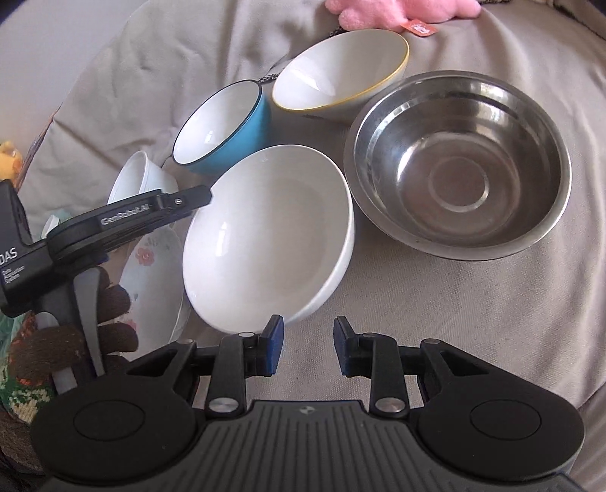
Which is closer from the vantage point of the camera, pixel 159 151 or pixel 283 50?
pixel 283 50

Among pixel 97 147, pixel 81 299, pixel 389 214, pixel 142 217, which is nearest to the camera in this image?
pixel 81 299

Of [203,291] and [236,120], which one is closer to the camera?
[203,291]

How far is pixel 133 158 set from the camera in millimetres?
374

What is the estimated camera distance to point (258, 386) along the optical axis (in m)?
0.234

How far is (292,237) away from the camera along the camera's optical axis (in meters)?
0.247

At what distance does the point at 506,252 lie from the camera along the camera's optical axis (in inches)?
5.13

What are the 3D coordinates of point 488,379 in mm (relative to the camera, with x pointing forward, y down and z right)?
(58, 33, 48)

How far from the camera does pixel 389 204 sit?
0.671 feet

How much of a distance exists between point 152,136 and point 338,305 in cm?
51.6

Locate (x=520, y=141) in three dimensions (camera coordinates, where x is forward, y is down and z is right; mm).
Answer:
(167, -92, 173)

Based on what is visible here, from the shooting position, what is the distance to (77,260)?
0.414 feet

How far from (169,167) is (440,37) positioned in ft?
1.649

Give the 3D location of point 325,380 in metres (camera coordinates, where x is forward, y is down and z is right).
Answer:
(0.211, 0.101, 0.014)

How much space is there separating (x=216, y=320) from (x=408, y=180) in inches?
7.82

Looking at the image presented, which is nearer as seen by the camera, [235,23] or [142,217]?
[142,217]

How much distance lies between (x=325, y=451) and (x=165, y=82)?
22.28 inches

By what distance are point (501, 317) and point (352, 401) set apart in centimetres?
17.1

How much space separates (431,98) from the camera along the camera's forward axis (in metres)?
0.200

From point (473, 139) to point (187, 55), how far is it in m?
0.465

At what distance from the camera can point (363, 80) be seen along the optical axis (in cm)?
28.1

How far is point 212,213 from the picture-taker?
0.849 feet

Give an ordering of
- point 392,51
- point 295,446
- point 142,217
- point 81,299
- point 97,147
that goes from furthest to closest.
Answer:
point 97,147
point 392,51
point 142,217
point 81,299
point 295,446
